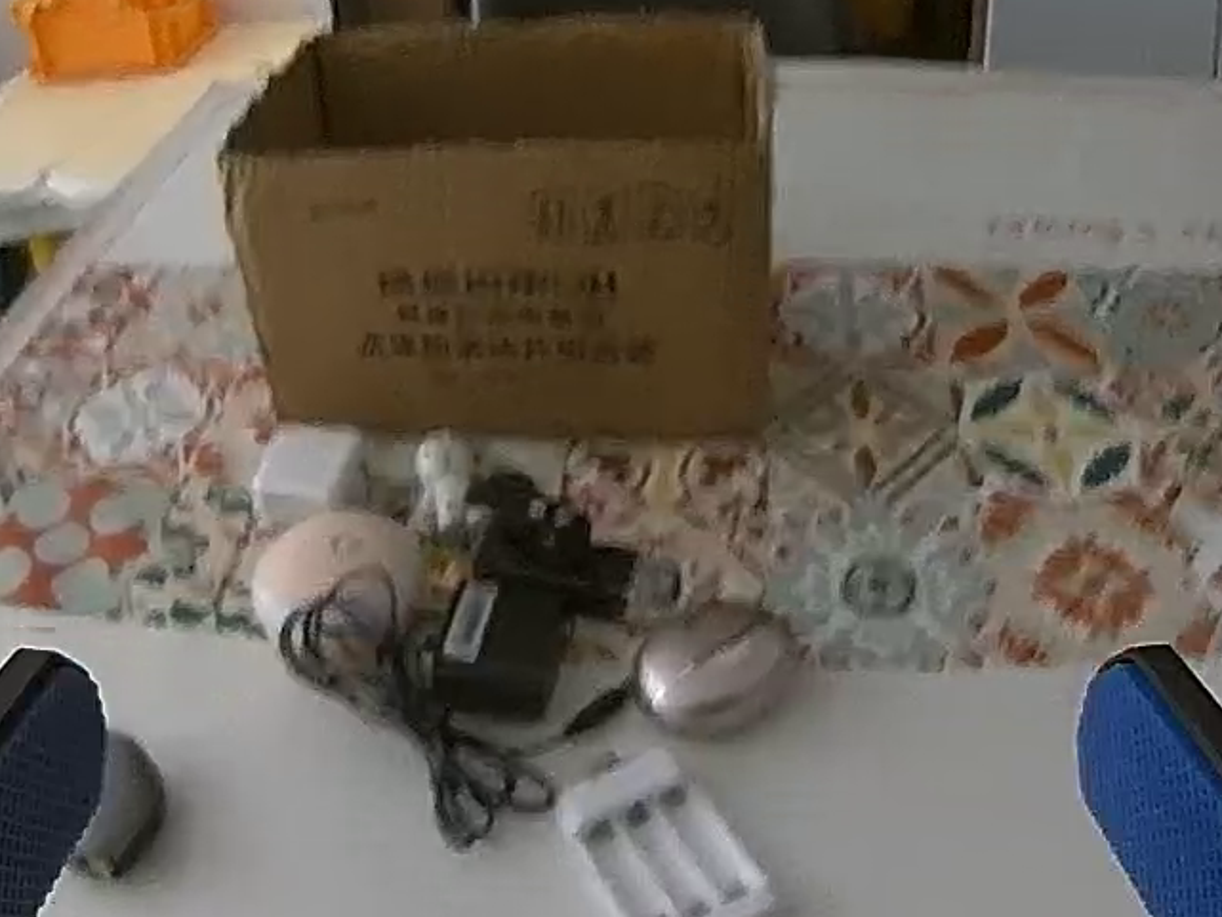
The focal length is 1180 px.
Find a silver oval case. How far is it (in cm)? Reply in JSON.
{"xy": [713, 672], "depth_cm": 39.4}
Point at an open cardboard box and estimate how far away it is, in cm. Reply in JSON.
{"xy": [509, 243], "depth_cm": 47.8}
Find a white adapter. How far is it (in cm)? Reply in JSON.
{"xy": [313, 475], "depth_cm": 49.2}
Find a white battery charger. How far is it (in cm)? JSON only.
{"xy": [666, 872], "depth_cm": 35.1}
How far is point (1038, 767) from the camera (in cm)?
37.6
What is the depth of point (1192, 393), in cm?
53.8
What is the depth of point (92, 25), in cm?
166.2
